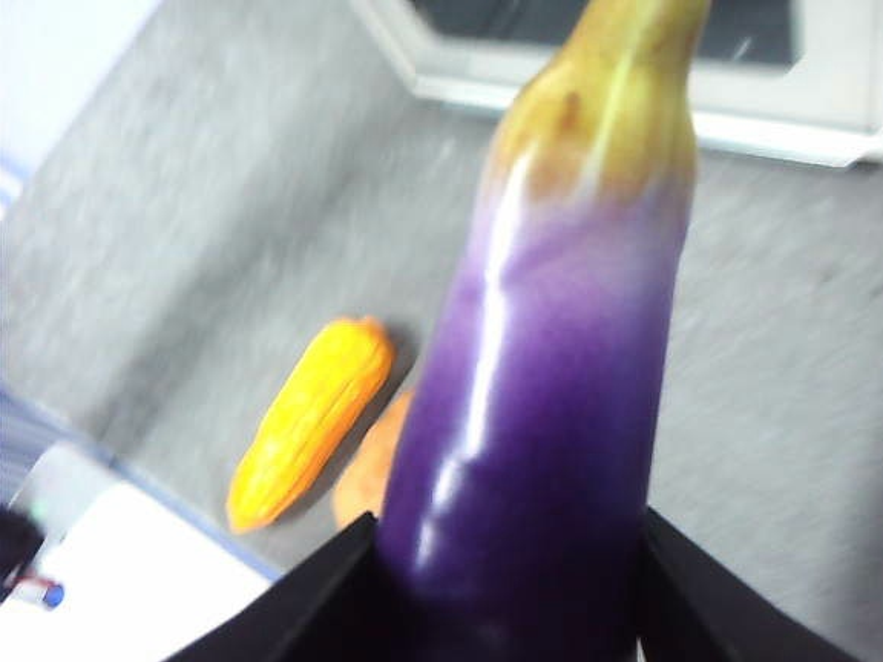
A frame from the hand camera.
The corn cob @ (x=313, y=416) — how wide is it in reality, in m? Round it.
0.04 metres.
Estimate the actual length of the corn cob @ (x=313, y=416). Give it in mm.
143 millimetres.
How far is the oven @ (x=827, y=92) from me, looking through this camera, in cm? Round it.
31 centimetres.
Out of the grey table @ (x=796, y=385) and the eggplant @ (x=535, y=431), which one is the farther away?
The grey table.
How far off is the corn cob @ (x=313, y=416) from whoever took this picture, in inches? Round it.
15 inches.
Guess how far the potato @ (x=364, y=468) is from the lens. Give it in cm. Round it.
34 centimetres.
